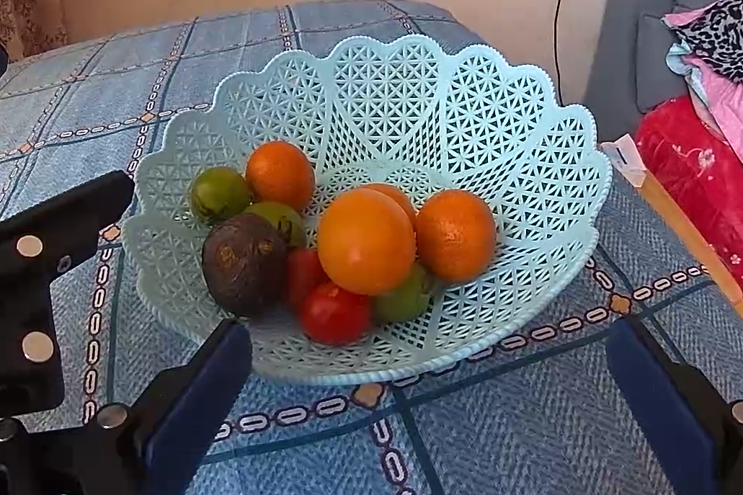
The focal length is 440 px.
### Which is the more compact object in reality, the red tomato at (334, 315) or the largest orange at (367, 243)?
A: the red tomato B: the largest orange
A

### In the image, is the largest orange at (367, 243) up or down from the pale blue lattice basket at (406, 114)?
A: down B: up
A

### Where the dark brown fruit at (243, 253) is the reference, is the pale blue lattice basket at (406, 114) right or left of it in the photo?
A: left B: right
B

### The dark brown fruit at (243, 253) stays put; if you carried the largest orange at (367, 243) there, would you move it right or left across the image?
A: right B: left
B

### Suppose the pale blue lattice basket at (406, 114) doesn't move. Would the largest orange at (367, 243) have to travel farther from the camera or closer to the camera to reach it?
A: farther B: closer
A

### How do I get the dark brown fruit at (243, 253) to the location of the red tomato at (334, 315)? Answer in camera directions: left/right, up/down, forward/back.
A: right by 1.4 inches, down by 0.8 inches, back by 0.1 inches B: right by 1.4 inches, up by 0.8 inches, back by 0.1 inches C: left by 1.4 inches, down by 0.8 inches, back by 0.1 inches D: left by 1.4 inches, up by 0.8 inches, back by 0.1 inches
A

